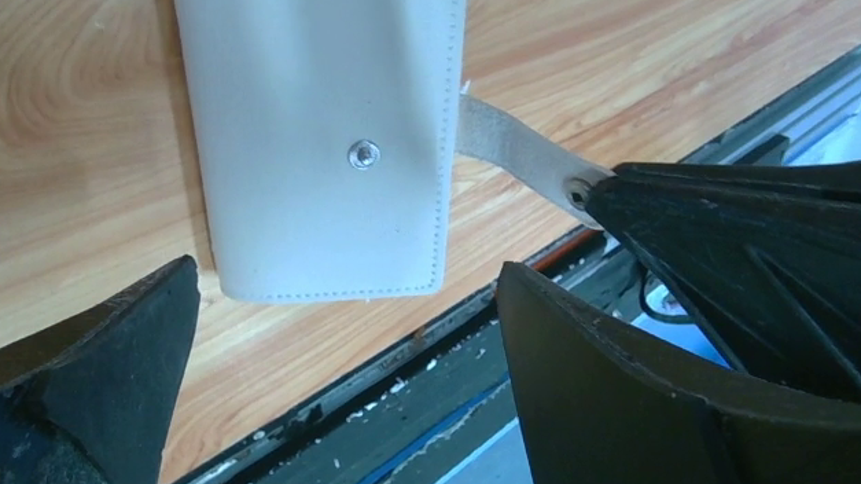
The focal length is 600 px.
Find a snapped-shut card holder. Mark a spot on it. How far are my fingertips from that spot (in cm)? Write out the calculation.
Where the fingertips would meet: at (347, 272), depth: about 14.9 cm
Snapped-shut card holder: at (323, 32), depth: about 15.2 cm
Forward = object depth - fingertip depth = 15.2 - 14.9 = 0.3 cm
Right of the fingertips: about -0.6 cm
Down from the fingertips: about -6.1 cm
Straight-line distance = sqrt(forward^2 + right^2 + down^2) = sqrt(0.3^2 + (-0.6)^2 + (-6.1)^2) = 6.1 cm
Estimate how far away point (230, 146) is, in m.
0.165
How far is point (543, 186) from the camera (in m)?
0.168
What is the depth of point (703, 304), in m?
0.152
